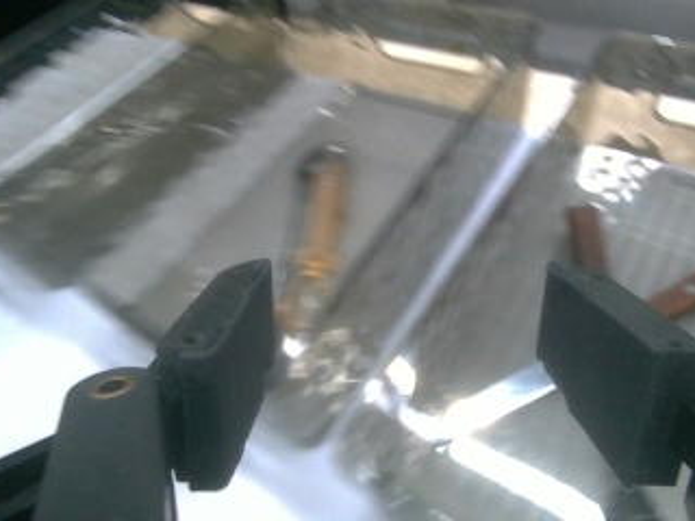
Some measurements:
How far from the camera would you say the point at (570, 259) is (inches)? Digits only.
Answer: 10.1
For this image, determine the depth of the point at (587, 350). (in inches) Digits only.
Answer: 3.2
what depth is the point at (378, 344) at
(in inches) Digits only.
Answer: 9.3
